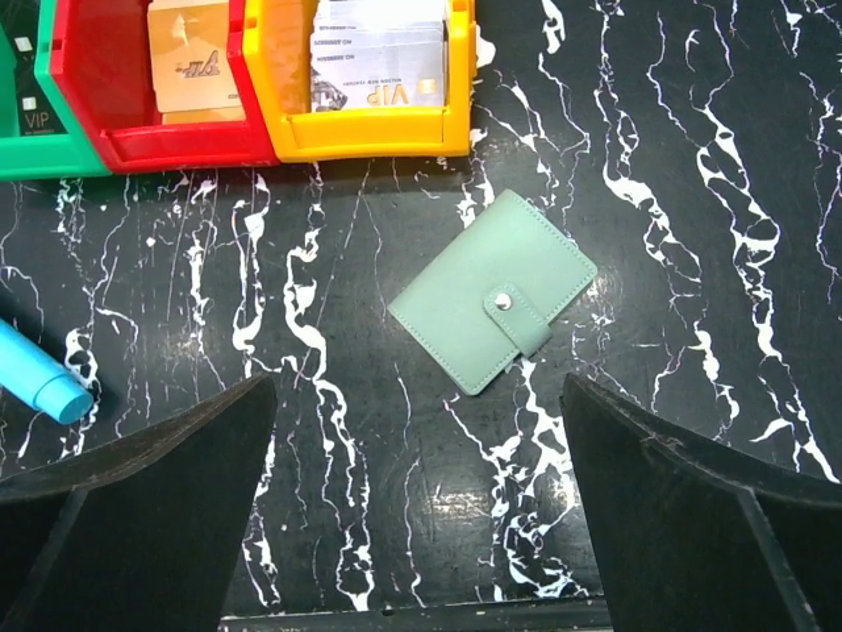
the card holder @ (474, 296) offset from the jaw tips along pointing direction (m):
0.13
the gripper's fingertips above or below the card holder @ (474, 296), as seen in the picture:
below
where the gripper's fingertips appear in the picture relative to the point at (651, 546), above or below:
above
